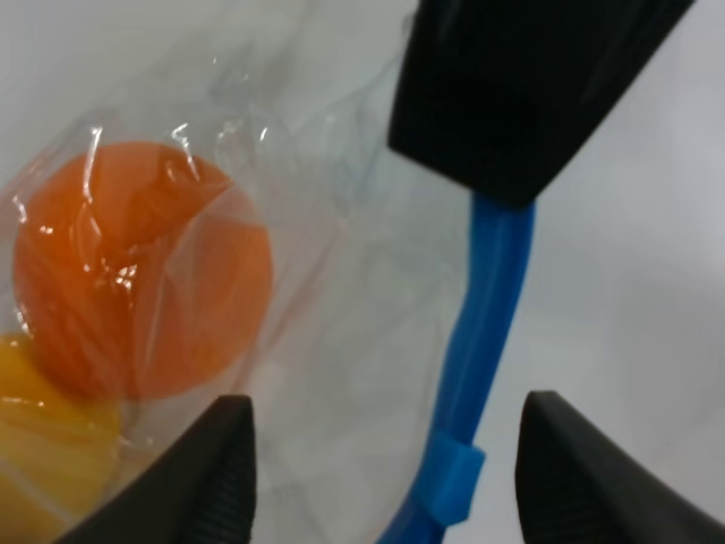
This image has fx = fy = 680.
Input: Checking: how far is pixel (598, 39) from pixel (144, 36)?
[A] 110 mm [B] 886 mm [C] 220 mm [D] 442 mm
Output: [C] 220 mm
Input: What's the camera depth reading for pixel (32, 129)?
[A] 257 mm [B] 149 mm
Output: [A] 257 mm
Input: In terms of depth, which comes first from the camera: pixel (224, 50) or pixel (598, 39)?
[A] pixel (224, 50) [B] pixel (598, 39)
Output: [B] pixel (598, 39)
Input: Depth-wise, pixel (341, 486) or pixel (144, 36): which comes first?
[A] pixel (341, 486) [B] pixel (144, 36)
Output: [A] pixel (341, 486)
